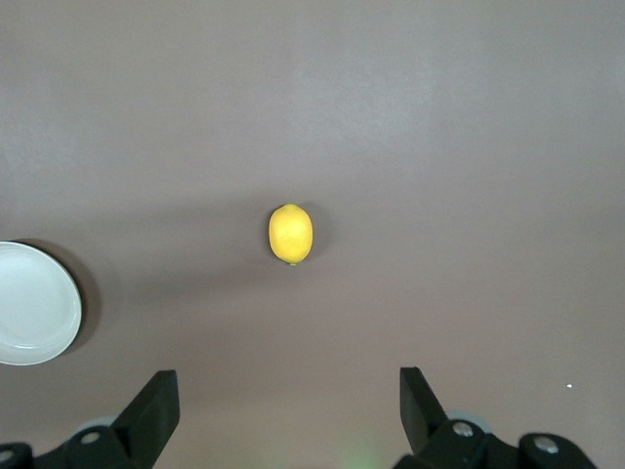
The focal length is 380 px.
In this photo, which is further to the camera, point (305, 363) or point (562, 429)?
point (562, 429)

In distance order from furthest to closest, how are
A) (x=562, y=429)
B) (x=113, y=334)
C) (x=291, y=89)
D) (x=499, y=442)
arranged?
(x=562, y=429)
(x=113, y=334)
(x=291, y=89)
(x=499, y=442)

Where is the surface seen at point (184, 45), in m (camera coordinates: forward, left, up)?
(0.520, 0.181, 0.264)

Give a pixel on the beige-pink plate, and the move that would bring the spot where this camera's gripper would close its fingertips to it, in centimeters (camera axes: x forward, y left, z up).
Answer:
(34,304), offset (42.2, 42.8, -4.7)

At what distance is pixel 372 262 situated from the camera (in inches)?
23.68

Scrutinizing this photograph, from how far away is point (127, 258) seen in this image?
58.8cm

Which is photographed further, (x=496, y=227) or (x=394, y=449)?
(x=394, y=449)

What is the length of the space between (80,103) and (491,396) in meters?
0.814

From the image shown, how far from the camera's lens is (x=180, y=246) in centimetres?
58.7

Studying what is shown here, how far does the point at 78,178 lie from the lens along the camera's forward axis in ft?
1.829

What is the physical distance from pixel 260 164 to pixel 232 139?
53mm

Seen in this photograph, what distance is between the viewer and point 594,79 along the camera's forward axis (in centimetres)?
54.6

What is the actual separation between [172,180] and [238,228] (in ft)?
0.396

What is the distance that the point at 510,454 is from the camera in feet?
0.330

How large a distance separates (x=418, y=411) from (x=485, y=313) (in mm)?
569

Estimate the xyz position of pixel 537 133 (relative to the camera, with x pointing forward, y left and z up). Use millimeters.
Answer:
(561, -333, 154)

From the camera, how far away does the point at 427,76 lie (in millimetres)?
538

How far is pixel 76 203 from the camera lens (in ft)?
1.858
